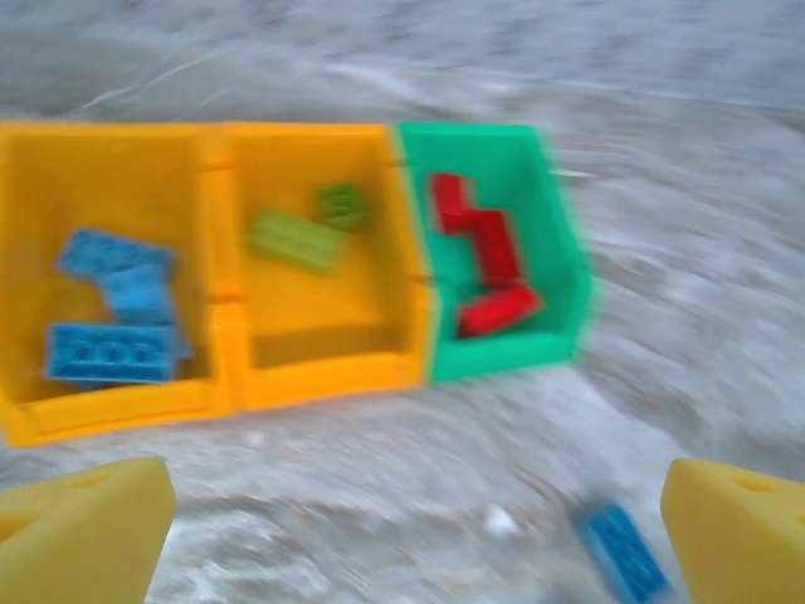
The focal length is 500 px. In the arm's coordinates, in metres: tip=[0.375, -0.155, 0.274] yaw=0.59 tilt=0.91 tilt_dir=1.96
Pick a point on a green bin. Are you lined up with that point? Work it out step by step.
Green bin: pixel (503, 359)
Where the gripper would land, going straight down: (316, 520)
Offset right in the picture ≈ 0.120 m
Offset up in the picture ≈ 0.106 m
Picture right, in the arm's axes = (cos(yaw), sin(yaw)) = (cos(0.59), sin(0.59)) = (0.831, 0.556)
Picture up, in the arm's axes = (-sin(yaw), cos(yaw)) = (-0.556, 0.831)
Move = offset right * picture right + offset up * picture up = 0.120 * (0.831, 0.556) + 0.106 * (-0.556, 0.831) = (0.041, 0.155) m
Goal = tip + move = (0.375, -0.155) + (0.041, 0.155) = (0.416, 0.000) m
Length of the move = sqrt(0.041^2 + 0.155^2) = 0.160 m
Lined up (within 0.02 m)? 0.160 >= 0.02, so no
